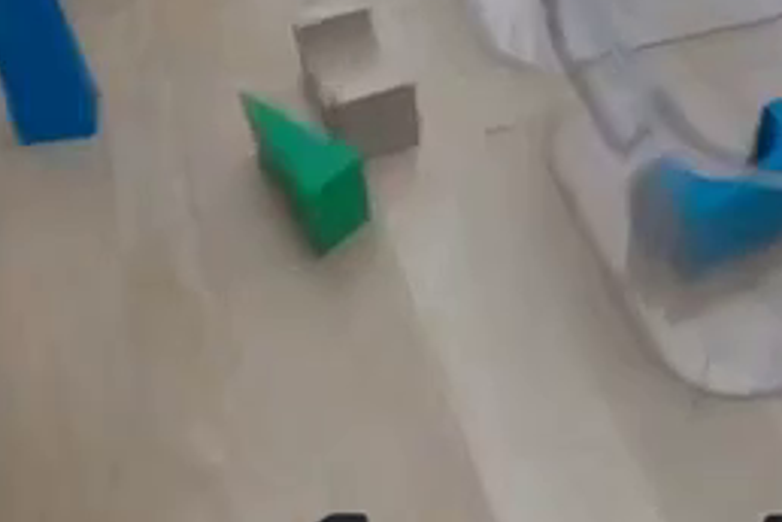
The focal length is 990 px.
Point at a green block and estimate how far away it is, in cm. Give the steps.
Pixel: (316, 165)
Edges: (278, 108), (353, 229)
Size in the image = √((353 - 278)² + (229 - 108)²) = 142 px
Real size ≈ 5.1 cm
Distance = focal length × real size / size in the image = 990 × 5.1 / 142 = 35.6 cm
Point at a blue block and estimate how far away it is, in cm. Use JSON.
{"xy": [19, 7], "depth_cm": 36.0}
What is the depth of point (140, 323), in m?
0.335
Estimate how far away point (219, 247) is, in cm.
35.5
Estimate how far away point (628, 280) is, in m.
0.338
